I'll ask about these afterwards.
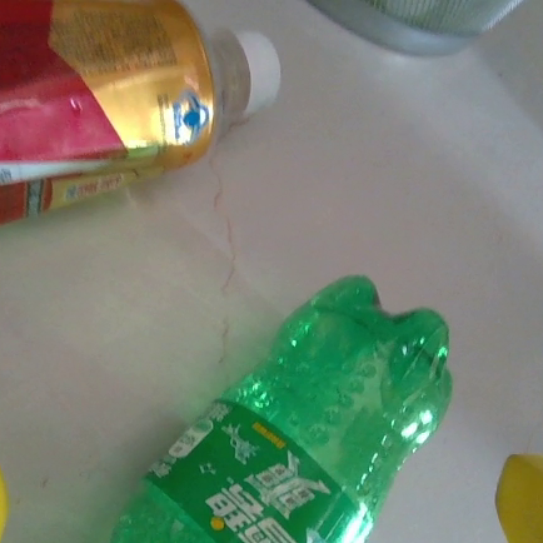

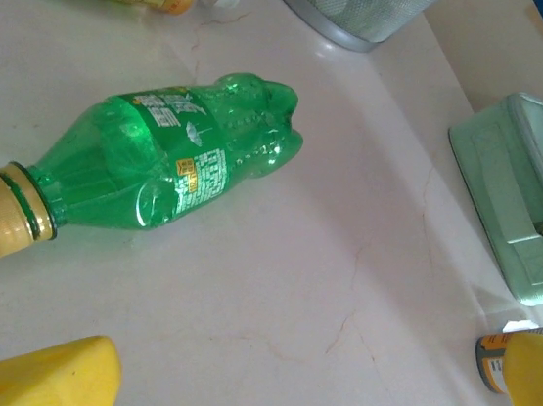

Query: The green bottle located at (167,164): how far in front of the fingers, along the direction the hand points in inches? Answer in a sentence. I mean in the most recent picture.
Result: Along the tool axis, the green bottle located at (167,164) sits beyond the tool tip by 3.2 inches.
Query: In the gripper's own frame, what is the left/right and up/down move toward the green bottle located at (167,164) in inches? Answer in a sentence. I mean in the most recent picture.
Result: To face the green bottle located at (167,164) head-on, the hand should translate 2.3 inches to the left and 0.8 inches up.
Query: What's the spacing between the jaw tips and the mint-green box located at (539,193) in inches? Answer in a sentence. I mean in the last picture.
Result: Distance from the claw tips to the mint-green box located at (539,193) is estimated at 16.2 inches.
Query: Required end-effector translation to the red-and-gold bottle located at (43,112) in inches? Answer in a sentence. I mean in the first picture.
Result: Getting the fingertips onto the red-and-gold bottle located at (43,112) requires moving 2.1 inches to the left, 2.4 inches up and 2.6 inches forward.
